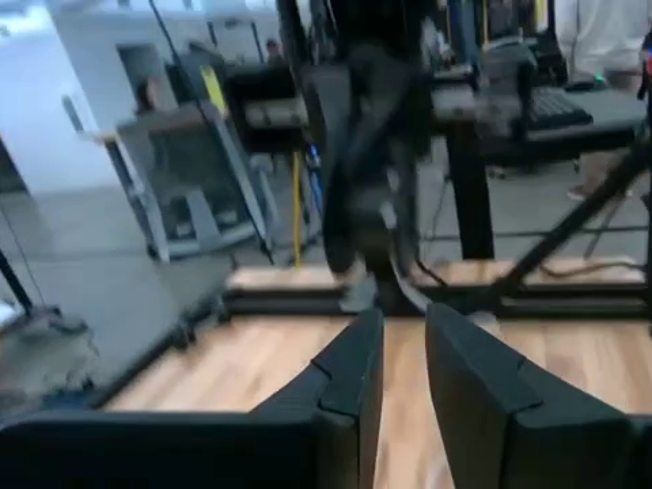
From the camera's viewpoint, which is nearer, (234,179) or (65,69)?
(234,179)

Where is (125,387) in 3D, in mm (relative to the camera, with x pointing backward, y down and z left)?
(-681, 214, 296)

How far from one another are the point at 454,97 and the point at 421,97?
25 mm

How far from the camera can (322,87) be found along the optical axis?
243mm

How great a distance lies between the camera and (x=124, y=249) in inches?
154.00

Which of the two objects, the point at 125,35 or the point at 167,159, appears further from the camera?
the point at 125,35

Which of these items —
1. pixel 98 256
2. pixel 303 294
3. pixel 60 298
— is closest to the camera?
pixel 303 294

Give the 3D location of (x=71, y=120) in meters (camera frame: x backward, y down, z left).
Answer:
(-4.958, -1.327, 2.702)

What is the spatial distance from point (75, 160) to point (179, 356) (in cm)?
513.9

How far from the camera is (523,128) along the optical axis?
247mm

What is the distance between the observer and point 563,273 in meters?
0.654

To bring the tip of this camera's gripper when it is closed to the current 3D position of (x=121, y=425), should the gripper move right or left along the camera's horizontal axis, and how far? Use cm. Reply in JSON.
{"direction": "left", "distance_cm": 3.7}

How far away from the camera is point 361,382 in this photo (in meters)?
0.064

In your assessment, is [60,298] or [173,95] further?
[173,95]

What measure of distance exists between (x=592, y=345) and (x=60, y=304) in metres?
3.344

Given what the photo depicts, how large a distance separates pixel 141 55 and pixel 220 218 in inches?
144.88

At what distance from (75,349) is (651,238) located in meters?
2.677

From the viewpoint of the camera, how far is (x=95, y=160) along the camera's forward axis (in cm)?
509.5

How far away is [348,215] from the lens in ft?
0.704

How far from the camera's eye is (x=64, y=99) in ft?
16.064

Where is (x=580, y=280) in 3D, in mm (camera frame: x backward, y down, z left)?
(-624, 54, -382)

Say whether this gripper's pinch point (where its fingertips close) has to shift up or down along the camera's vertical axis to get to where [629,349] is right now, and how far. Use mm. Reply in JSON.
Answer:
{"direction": "down", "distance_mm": 106}

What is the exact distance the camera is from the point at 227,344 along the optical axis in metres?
0.726

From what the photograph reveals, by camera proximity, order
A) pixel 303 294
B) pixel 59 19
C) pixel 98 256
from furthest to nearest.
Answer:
pixel 59 19 → pixel 98 256 → pixel 303 294

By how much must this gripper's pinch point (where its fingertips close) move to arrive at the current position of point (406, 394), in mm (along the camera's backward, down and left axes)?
(-411, 160, -77)

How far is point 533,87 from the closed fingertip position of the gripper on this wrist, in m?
0.189

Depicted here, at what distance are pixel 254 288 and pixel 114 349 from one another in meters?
1.826
